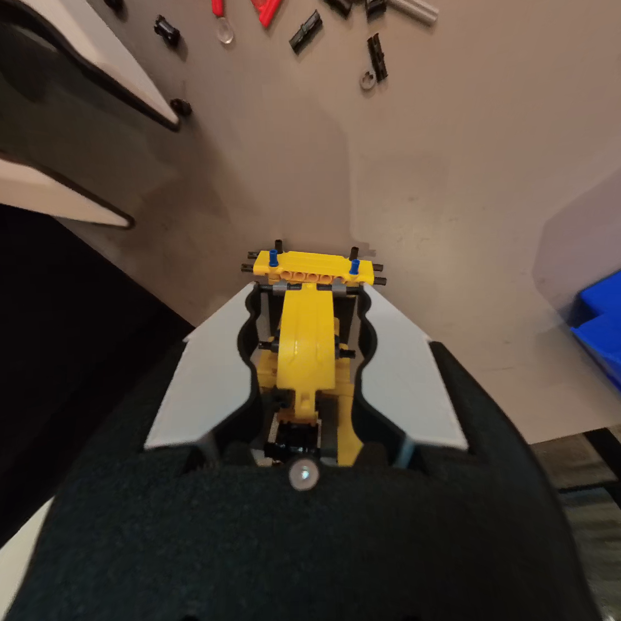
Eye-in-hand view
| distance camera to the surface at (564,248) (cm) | 16.3 |
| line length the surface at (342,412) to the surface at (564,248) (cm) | 17.2 |
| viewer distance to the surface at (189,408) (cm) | 6.9 |
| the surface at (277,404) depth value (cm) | 14.4 |
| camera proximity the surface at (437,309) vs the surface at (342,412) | surface at (342,412) |
